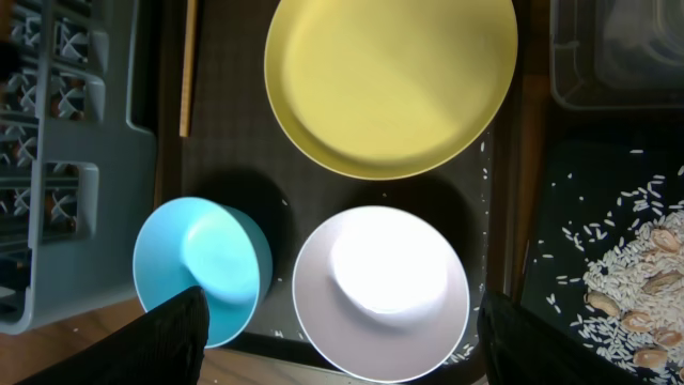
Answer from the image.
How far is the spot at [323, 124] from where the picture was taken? 11.2 inches
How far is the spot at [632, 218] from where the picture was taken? 9.0 inches
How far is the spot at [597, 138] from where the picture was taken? 9.2 inches
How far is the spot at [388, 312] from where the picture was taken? 10.7 inches
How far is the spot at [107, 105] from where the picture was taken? 11.3 inches
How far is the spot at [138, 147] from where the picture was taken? 12.4 inches
